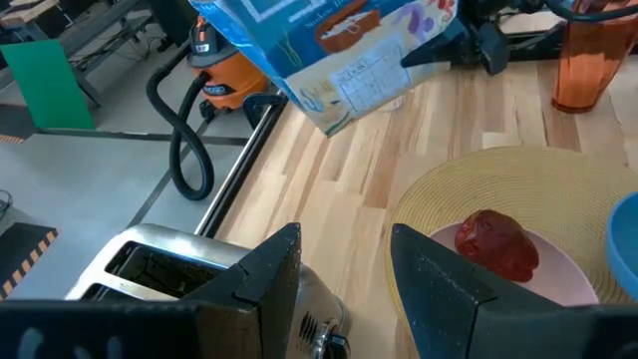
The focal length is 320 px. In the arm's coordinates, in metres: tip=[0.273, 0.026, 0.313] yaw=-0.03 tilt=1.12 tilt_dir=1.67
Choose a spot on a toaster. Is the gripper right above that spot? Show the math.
Toaster: pixel (151, 261)
Where the gripper would land: below the picture
Gap right in the picture ≈ -0.248 m
Gap up in the picture ≈ 0.115 m
Picture right, in the arm's axes = (cos(yaw), sin(yaw)) = (cos(-0.03), sin(-0.03)) = (1.000, -0.030)
Picture up, in the arm's axes = (-sin(yaw), cos(yaw)) = (0.030, 1.000)
Move = gap right × picture right + gap up × picture up = -0.248 × (1.000, -0.030) + 0.115 × (0.030, 1.000) = (-0.245, 0.122) m
Target = tip + move = (0.273, 0.026) + (-0.245, 0.122) = (0.028, 0.148) m
Length of the move = √((-0.245)² + 0.122²) = 0.274 m
Lined up (within 0.02 m)? 0.274 ≥ 0.02, so no
